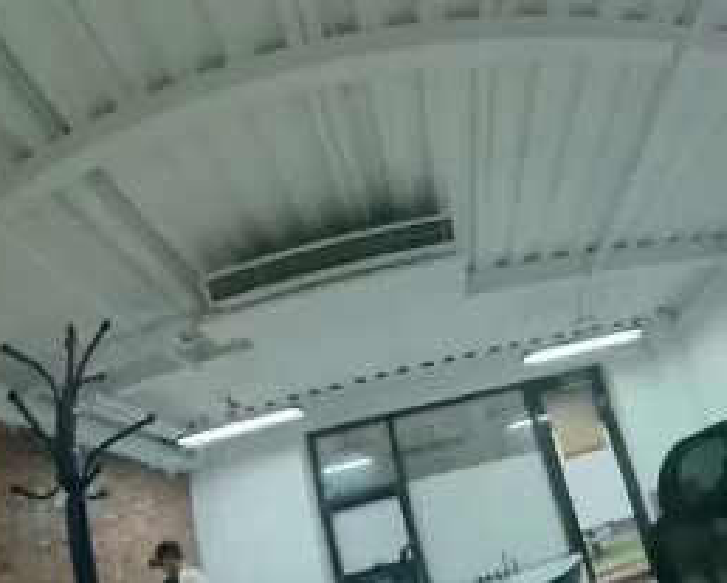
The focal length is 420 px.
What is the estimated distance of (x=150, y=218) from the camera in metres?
3.416

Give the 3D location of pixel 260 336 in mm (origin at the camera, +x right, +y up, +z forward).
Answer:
(-929, -381, 4113)

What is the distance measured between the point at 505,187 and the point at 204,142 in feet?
7.362

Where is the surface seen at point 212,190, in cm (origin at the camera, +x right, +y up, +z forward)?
(-107.4, 73.2, 331.8)

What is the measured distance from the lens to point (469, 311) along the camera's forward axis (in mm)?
5366

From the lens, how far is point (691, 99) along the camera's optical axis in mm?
2702

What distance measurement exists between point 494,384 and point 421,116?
183.94 inches

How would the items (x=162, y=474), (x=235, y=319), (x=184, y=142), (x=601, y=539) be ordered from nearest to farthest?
(x=184, y=142)
(x=235, y=319)
(x=601, y=539)
(x=162, y=474)

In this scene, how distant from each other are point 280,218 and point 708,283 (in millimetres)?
5218

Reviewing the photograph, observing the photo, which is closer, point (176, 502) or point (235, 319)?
point (235, 319)

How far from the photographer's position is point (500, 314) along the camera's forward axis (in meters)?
5.521

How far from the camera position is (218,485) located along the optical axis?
6857 mm

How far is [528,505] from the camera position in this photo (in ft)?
18.520

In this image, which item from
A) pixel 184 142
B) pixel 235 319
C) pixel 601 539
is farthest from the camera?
pixel 601 539

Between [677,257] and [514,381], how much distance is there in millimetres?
3308

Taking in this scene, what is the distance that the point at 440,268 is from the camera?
360.7cm

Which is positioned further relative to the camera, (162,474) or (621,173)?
(162,474)

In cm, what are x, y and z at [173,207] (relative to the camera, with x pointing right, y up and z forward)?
(-138.9, 64.4, 338.2)

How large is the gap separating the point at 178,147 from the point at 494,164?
2.200 meters

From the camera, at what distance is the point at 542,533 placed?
534.0 centimetres

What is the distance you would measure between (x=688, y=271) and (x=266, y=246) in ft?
16.551

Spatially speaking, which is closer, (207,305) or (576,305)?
(207,305)

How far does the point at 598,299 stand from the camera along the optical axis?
5.291 metres
